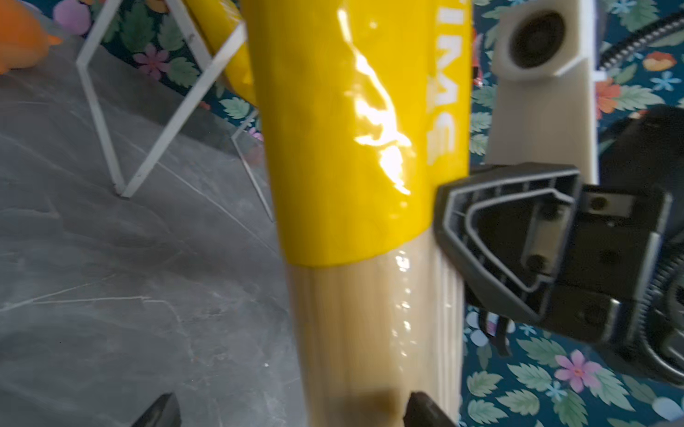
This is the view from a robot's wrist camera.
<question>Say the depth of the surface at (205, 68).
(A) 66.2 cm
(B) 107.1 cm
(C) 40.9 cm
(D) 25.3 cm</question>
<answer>D</answer>
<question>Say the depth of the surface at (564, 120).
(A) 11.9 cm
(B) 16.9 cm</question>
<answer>B</answer>
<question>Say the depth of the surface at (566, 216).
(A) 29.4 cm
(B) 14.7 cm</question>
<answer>B</answer>
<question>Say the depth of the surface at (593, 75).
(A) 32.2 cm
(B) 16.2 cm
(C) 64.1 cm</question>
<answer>B</answer>
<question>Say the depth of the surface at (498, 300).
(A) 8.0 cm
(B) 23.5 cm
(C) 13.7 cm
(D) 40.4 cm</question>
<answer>C</answer>
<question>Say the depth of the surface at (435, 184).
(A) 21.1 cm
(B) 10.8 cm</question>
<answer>B</answer>
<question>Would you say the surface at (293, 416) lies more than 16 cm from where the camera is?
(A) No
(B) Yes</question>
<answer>B</answer>
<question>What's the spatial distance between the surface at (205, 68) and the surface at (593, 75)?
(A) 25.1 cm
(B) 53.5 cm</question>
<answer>A</answer>
